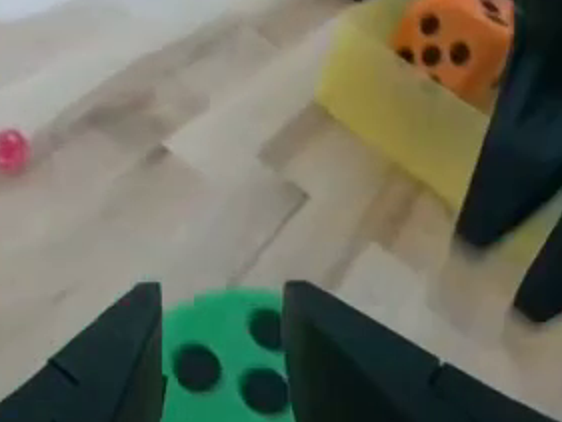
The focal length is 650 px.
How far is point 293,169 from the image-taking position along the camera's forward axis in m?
0.421

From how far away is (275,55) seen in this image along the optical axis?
1.659ft

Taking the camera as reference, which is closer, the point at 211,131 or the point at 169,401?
the point at 169,401

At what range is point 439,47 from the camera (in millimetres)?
500

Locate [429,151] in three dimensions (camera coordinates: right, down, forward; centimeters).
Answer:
(9.6, -4.1, 45.5)

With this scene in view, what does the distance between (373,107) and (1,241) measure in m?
0.275

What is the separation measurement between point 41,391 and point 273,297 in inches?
6.62

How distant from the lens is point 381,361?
7.9 cm

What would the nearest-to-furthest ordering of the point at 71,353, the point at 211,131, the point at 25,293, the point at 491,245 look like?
the point at 71,353 → the point at 491,245 → the point at 25,293 → the point at 211,131

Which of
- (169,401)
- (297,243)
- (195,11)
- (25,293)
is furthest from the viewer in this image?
(195,11)

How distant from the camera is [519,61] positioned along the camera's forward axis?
0.751ft

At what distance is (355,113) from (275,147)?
7.7 centimetres

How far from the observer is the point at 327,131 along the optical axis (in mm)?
465

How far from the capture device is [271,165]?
413 millimetres

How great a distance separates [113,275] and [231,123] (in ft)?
0.509

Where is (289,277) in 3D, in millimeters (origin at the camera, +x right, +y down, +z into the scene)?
(3, 35, 357)

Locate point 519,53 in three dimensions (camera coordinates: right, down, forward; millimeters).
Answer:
(77, -53, 230)

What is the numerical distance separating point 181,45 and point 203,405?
32.3cm

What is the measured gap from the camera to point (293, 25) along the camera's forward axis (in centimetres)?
54.9

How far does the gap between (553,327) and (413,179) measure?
125mm

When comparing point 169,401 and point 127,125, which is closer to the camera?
point 169,401

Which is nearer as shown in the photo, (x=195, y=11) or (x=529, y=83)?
(x=529, y=83)

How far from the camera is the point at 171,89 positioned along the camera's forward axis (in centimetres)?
42.2
